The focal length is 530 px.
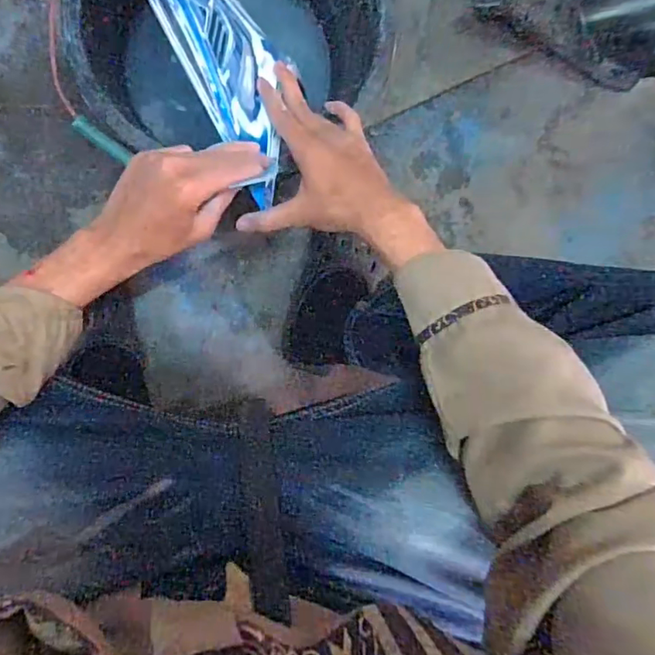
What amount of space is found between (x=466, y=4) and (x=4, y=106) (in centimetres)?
68.7

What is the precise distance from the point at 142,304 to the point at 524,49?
0.695 metres

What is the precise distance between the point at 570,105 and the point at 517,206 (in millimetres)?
178

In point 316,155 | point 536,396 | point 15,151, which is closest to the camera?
point 536,396

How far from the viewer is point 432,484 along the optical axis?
446 mm

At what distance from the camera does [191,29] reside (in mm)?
438

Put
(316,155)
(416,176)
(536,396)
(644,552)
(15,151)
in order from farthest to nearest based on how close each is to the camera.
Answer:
(416,176)
(15,151)
(316,155)
(536,396)
(644,552)

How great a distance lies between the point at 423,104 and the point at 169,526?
2.220 ft

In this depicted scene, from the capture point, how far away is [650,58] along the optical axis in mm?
838

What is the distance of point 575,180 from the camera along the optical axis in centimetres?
88.8

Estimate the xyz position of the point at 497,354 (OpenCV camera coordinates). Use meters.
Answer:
(0.117, 0.015, 0.405)

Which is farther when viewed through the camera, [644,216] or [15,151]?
[644,216]

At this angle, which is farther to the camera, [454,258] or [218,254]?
[218,254]

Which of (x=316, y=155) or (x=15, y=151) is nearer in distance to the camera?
(x=316, y=155)

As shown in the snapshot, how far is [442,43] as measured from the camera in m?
0.777

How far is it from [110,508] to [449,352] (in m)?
0.279

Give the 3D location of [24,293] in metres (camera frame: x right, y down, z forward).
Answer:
(-0.222, -0.026, 0.360)

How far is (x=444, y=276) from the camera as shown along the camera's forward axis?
16.65 inches

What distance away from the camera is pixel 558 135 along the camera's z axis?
0.874 m

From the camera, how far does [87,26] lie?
482 mm

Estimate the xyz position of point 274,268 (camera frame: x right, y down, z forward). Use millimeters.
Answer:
(-84, -94, 789)

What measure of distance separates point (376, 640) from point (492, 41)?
31.57 inches

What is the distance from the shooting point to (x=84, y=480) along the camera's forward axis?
39.9cm
